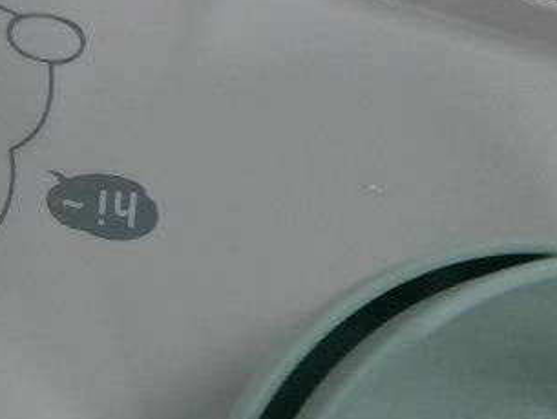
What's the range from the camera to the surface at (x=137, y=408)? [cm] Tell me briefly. I'd say 21.6 cm.
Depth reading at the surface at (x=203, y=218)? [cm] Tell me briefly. The surface at (x=203, y=218) sits about 21.9 cm away.
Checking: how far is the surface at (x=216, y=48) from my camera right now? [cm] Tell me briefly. It's about 21.8 cm away.
